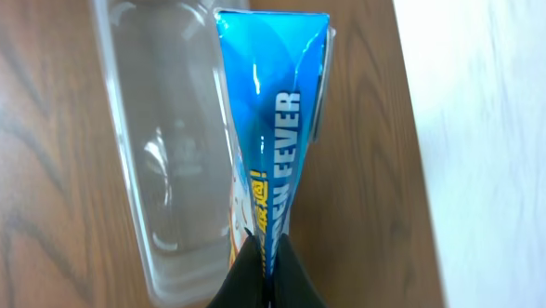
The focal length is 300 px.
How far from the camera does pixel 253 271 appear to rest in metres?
0.070

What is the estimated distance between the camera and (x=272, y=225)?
73mm

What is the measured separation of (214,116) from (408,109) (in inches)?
13.55

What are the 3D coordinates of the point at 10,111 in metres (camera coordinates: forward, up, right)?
(0.281, 0.041, -0.252)

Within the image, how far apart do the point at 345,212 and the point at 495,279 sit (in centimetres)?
24.2

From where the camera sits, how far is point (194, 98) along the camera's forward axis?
1.181ft

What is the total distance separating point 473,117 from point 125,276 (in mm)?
496

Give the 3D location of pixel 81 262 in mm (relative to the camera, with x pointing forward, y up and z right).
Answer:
(304, -111, -196)

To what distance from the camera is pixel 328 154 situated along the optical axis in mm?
447

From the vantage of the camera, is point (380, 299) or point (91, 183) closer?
point (91, 183)

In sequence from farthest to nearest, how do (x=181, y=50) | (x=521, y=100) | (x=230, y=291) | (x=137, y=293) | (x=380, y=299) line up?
(x=380, y=299) > (x=521, y=100) > (x=181, y=50) > (x=137, y=293) > (x=230, y=291)

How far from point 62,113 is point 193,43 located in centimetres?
16.3

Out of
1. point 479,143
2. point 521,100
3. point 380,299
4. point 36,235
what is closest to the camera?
point 36,235

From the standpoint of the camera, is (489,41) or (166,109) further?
(489,41)

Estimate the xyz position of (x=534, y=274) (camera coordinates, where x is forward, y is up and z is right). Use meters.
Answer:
(0.408, -0.159, 0.348)

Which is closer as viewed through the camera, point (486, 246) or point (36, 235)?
point (36, 235)

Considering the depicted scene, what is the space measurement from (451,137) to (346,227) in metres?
0.214

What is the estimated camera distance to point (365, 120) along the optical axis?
481mm

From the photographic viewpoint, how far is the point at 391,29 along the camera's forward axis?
0.513 m

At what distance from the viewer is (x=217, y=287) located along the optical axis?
36.7 centimetres

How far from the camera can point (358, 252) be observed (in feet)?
1.540

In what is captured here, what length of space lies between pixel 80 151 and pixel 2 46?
119 millimetres

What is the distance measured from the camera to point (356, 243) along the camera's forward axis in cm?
46.7
